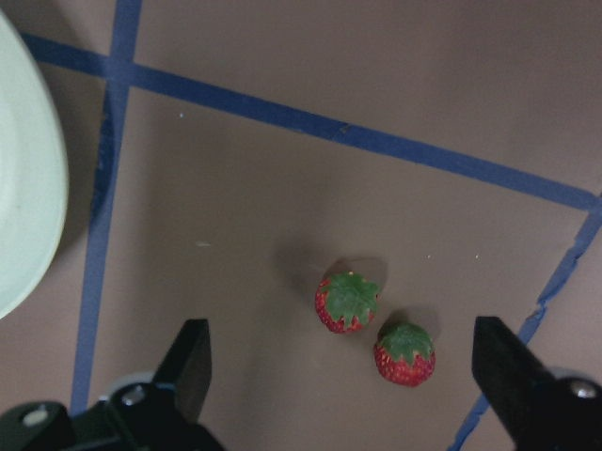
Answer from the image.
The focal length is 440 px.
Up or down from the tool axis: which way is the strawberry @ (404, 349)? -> Down
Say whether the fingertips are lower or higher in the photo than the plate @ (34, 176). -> Lower
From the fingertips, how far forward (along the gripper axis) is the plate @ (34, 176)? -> 0.036 m
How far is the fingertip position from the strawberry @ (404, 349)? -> 0.080 m
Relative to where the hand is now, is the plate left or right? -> Left
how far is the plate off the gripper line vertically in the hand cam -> 0.052 m up
